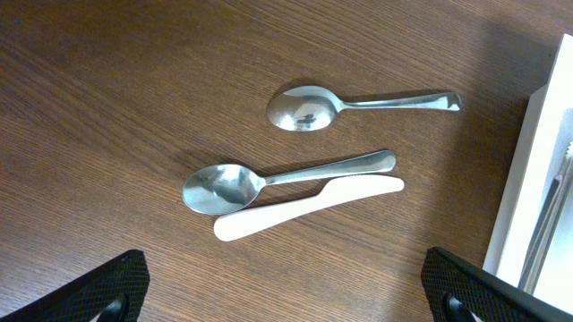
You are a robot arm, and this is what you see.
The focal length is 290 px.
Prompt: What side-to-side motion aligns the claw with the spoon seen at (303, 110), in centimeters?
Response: right 1.4 cm

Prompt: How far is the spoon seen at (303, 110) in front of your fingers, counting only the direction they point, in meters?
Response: about 0.188 m

